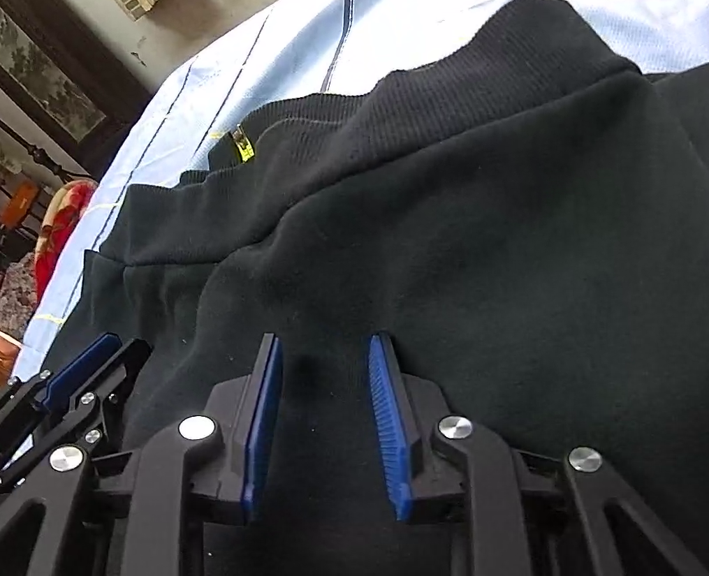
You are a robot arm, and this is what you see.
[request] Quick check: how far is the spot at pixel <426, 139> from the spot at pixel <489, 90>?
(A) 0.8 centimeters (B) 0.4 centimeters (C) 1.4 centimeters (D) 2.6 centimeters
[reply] D
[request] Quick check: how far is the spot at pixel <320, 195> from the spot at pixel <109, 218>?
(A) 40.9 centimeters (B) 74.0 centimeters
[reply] A
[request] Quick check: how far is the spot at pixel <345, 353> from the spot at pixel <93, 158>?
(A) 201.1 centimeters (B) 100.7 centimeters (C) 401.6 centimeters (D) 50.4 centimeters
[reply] A
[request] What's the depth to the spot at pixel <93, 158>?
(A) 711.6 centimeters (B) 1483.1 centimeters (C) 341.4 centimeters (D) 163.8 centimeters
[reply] D
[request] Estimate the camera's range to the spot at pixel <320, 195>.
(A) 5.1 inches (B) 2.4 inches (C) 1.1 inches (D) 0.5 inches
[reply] A
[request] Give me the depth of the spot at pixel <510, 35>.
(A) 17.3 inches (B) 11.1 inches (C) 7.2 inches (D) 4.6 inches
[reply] D
